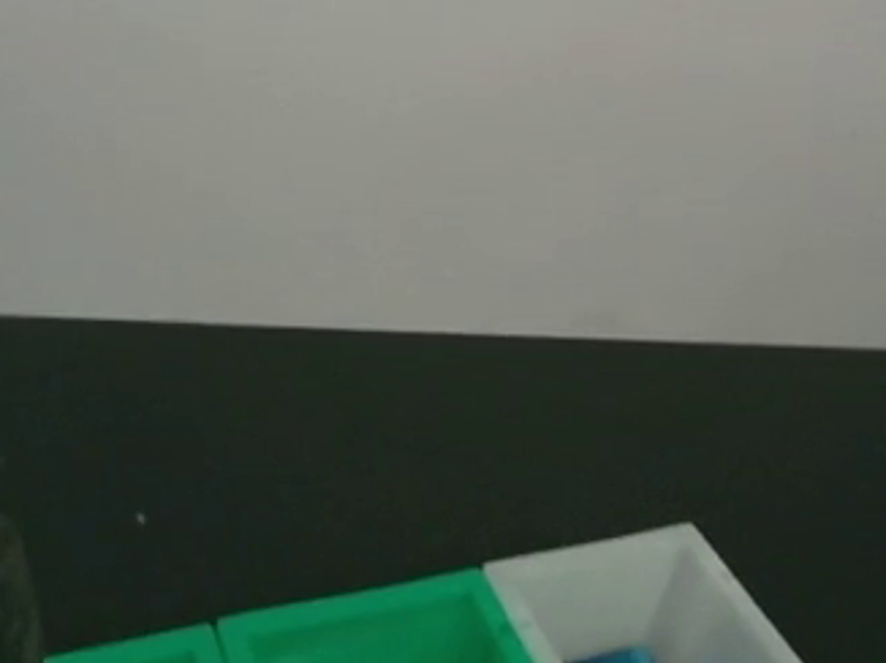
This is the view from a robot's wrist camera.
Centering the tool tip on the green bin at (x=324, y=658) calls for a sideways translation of 3.3 in left.
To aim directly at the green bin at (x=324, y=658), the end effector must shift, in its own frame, down.
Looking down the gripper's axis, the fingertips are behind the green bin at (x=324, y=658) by 10.1 in.
